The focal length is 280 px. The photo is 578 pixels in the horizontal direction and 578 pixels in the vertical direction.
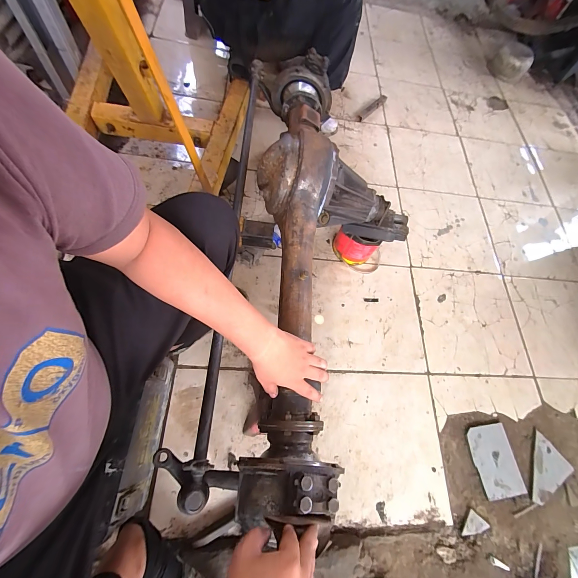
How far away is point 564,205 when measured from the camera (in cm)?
123.6

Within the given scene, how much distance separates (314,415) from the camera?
20.47 inches

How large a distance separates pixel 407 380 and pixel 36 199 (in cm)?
95.3

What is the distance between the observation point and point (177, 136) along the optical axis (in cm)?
97.8

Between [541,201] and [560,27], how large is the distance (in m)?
0.812

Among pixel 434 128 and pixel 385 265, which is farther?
pixel 434 128

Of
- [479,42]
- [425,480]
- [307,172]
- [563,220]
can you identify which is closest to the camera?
[307,172]

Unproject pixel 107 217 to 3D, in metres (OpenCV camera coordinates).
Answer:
(-0.168, -0.066, 0.269)

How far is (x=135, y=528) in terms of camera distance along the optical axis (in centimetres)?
60.3

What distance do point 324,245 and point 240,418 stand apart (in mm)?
644

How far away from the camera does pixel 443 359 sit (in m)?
0.921

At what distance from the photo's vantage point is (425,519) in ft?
2.432

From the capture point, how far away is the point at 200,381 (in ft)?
2.704

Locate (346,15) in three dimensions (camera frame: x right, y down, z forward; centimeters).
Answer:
(17.3, -81.0, 82.8)

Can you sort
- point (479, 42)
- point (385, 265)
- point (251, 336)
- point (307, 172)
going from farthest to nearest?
point (479, 42) > point (385, 265) > point (307, 172) > point (251, 336)

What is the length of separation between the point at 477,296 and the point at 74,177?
1176 millimetres

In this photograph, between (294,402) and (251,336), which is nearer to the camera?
(251,336)

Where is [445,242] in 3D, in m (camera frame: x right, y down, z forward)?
(0.631, -0.187, 1.105)

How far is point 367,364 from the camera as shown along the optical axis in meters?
0.903

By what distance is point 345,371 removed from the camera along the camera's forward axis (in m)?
0.892

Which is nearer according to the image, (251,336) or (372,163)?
(251,336)

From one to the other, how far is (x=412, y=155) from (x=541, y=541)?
1393 millimetres

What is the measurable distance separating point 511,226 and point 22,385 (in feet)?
4.911
